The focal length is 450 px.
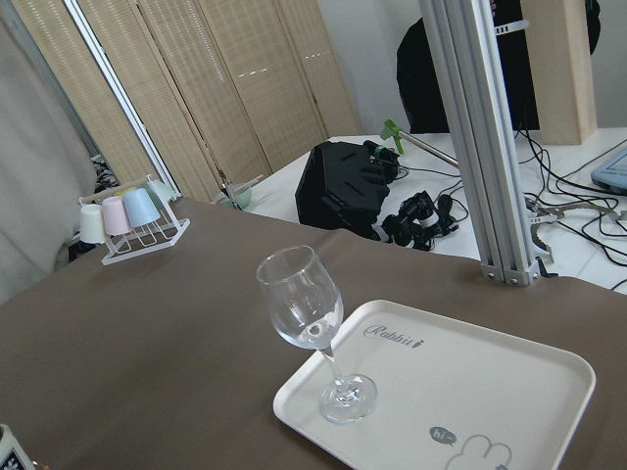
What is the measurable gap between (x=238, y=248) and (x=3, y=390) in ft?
1.853

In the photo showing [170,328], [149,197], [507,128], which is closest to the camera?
[507,128]

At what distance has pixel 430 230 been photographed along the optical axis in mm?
896

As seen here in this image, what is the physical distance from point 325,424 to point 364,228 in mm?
532

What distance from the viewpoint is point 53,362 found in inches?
37.17

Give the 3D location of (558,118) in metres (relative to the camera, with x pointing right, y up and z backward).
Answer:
(0.550, 0.258, -1.018)

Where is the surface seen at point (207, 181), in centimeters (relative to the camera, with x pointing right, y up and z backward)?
(-47.6, 23.0, -200.7)

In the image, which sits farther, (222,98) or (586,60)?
(222,98)

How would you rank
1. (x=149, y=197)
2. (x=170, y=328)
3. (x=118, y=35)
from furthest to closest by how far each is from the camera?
1. (x=118, y=35)
2. (x=149, y=197)
3. (x=170, y=328)

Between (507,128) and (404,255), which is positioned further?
(404,255)

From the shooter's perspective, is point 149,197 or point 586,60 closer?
point 586,60

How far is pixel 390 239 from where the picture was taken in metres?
0.956

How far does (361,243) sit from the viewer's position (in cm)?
91.5

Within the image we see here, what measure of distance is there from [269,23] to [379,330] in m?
1.962

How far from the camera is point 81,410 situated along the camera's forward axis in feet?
2.480

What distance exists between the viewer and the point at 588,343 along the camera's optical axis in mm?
499

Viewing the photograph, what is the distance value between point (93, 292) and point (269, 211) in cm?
53.3

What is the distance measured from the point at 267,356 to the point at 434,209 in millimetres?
442

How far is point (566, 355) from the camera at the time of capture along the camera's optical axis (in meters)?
0.492

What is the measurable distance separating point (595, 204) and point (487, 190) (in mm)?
392

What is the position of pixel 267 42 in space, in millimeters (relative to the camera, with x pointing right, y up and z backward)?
(-227, 929, -2201)

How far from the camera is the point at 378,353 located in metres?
0.606

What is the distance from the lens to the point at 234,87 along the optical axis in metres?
2.071
